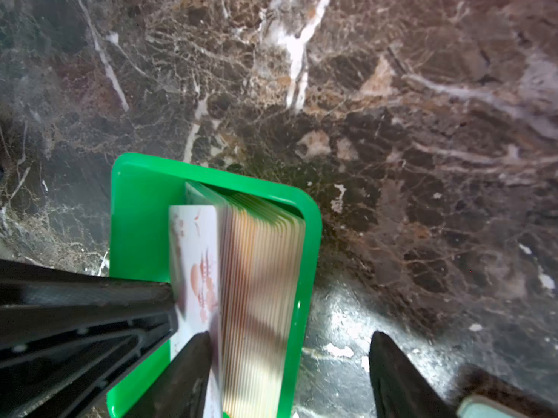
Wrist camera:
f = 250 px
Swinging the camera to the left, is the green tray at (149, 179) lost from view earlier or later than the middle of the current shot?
Later

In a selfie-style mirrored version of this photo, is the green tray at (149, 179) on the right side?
Yes

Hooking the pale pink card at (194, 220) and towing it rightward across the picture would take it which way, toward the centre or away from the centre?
Toward the centre

